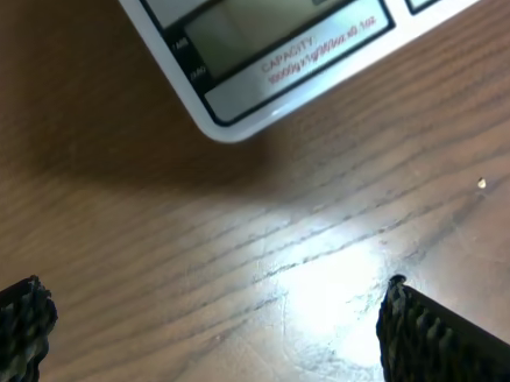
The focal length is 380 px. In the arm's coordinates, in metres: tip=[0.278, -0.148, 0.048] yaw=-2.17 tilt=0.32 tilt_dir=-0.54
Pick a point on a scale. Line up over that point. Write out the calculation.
Scale: at (227, 125)
Where the gripper would land: (218, 236)
Offset right in the image ~ 0.003 m
Offset up in the image ~ 0.045 m
Image right, in the arm's axes = (cos(yaw), sin(yaw)) = (cos(-2.17), sin(-2.17)) = (-0.564, -0.826)
Image up, in the arm's axes = (-sin(yaw), cos(yaw)) = (0.826, -0.564)
Move = offset right * image right + offset up * image up = 0.003 * (-0.564, -0.826) + 0.045 * (0.826, -0.564) = (0.035, -0.028) m
Goal = tip + move = (0.278, -0.148) + (0.035, -0.028) = (0.313, -0.176) m
Length of the move = sqrt(0.035**2 + (-0.028)**2) = 0.045 m
Lined up already (within 0.02 m)? 0.045 >= 0.02, so no
